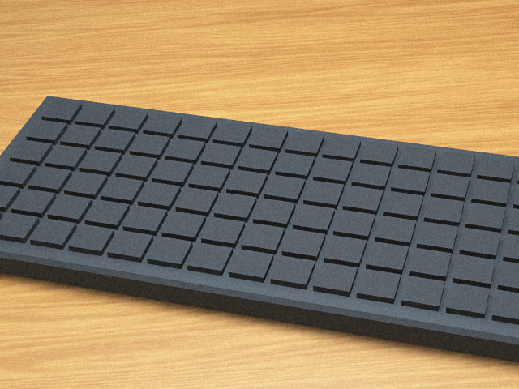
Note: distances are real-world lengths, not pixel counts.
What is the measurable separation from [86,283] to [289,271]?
0.093 m

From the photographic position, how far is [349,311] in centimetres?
48.3

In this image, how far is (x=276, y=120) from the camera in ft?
2.045

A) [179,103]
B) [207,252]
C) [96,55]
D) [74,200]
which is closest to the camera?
[207,252]

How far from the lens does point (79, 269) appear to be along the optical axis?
513mm

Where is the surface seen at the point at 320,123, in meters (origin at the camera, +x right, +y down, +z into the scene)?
(0.033, -0.038, 0.619)

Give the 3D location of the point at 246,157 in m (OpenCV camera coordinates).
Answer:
(-0.007, -0.018, 0.568)

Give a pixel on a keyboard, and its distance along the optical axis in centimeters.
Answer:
(268,223), 52.8 centimeters

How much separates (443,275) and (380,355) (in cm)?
4.5

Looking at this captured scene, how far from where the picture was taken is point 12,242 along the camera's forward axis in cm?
52.7

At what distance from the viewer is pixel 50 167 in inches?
22.36

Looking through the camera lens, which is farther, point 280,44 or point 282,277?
point 280,44

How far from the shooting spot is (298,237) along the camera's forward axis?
51.7 cm

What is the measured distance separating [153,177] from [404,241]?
0.128m

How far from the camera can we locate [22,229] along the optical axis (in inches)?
20.85

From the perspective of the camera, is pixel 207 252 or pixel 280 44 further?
pixel 280 44

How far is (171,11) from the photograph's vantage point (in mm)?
726

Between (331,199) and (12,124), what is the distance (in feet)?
0.647
